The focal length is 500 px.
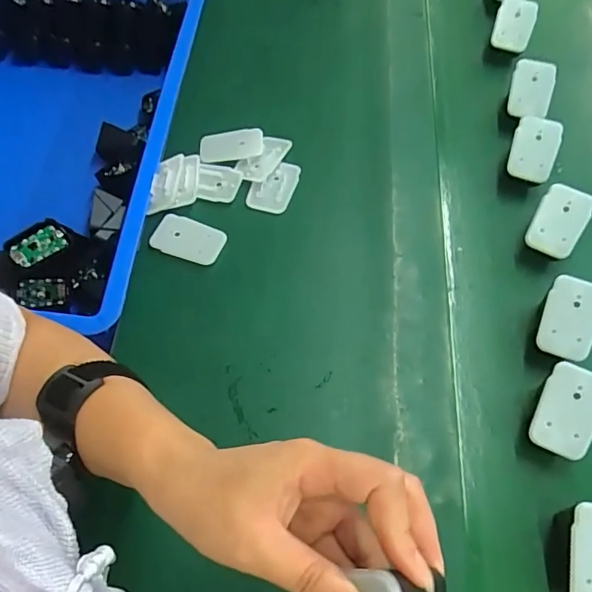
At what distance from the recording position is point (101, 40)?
2.474ft

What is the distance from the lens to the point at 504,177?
1.791ft

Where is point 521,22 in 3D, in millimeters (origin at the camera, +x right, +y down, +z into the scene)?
(249, -299, 624)

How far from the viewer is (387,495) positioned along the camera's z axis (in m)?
0.20

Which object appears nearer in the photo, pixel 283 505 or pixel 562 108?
pixel 283 505

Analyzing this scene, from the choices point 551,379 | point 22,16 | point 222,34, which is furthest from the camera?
point 222,34

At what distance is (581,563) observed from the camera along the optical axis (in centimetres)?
32.9

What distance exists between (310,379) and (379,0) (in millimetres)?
547

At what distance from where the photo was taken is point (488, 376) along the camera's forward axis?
0.44m

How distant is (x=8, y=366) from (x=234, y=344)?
0.604ft

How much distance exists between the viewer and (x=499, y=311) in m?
0.47

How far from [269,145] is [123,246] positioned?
19.2 cm

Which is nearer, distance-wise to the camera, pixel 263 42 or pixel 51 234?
pixel 51 234

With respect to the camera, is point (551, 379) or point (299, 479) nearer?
point (299, 479)

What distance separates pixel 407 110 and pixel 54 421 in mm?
488

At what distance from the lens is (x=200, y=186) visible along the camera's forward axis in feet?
1.70

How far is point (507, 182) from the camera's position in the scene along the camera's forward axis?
54.6 cm

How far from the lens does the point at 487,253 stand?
50.6 cm

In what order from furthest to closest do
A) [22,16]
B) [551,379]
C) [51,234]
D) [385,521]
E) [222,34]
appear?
[222,34], [22,16], [51,234], [551,379], [385,521]

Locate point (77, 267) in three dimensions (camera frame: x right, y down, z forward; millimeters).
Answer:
(-255, -29, 567)

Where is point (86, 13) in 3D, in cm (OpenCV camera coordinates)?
(-30.0, -39.2, 73.7)

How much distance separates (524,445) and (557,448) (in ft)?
0.08

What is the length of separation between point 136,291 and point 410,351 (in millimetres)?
250
